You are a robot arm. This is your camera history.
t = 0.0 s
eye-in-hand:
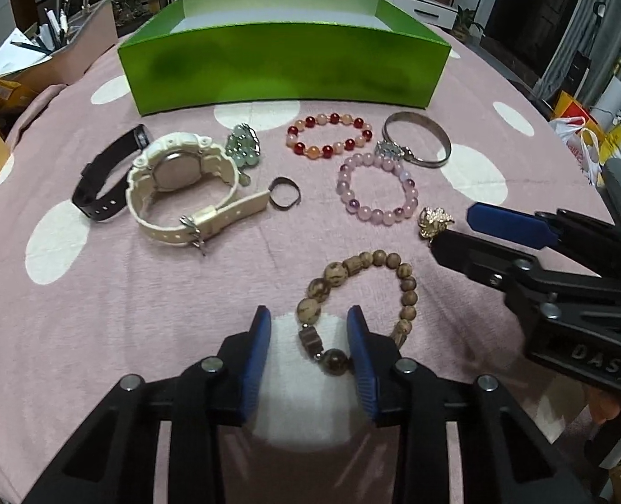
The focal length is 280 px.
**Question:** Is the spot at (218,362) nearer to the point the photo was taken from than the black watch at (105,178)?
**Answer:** Yes.

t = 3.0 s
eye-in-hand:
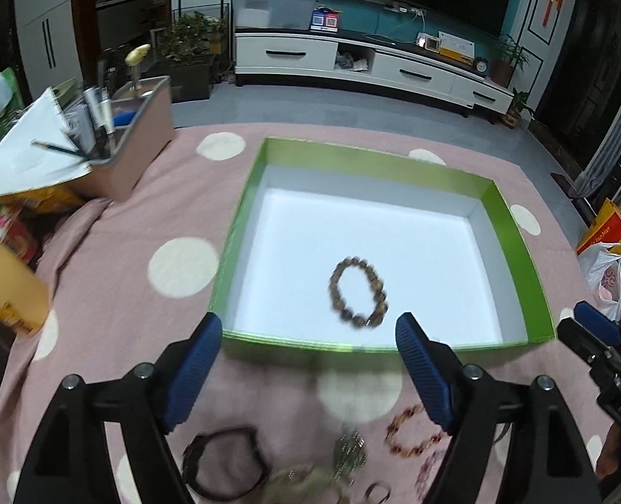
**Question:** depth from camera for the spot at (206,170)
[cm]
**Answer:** 33.6

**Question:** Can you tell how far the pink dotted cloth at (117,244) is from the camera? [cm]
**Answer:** 25.2

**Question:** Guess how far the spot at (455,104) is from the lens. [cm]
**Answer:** 162.9

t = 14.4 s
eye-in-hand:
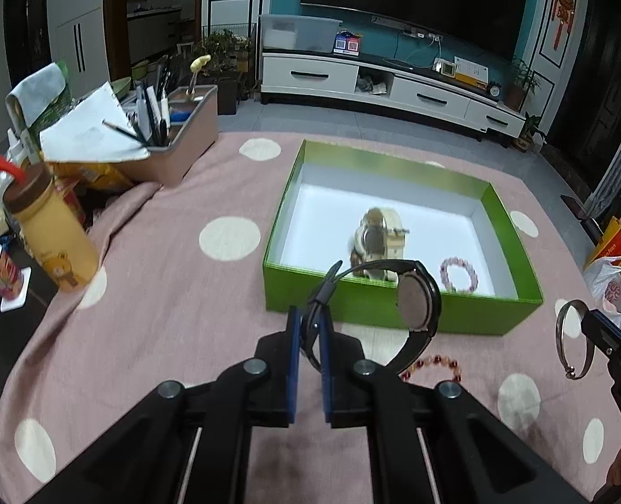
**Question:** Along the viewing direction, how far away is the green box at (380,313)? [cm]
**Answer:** 23.7

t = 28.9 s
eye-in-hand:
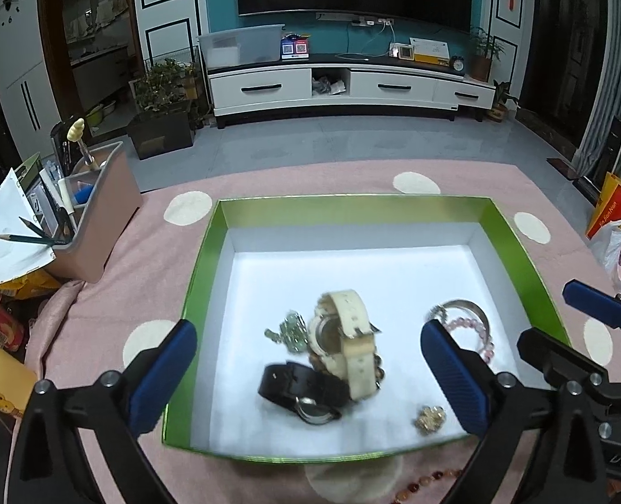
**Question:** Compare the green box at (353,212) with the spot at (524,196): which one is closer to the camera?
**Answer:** green box at (353,212)

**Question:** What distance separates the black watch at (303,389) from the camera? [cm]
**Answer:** 14.1

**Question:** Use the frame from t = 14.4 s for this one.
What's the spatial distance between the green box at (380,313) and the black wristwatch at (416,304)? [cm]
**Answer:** 11.9

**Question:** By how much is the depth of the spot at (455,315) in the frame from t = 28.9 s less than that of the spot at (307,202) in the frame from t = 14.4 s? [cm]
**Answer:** 12.7

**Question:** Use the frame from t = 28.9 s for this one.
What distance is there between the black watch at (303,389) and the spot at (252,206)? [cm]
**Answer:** 16.6

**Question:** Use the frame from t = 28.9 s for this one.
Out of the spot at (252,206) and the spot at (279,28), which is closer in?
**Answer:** spot at (252,206)

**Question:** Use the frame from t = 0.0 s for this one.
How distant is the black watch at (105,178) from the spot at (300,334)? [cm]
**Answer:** 17.7

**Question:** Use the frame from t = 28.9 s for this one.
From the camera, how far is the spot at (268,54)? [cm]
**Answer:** 129.5

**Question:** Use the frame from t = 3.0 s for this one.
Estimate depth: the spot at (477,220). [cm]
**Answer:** 31.1

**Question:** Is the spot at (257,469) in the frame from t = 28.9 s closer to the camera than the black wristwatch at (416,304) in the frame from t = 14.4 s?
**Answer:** No.

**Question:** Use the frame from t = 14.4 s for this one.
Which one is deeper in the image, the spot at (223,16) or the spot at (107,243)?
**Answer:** spot at (223,16)

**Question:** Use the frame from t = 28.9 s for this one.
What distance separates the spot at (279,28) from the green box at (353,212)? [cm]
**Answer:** 150.3

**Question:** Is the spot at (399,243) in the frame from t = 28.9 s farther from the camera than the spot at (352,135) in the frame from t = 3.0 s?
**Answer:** No.

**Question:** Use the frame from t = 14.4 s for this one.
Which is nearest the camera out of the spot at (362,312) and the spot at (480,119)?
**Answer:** spot at (362,312)

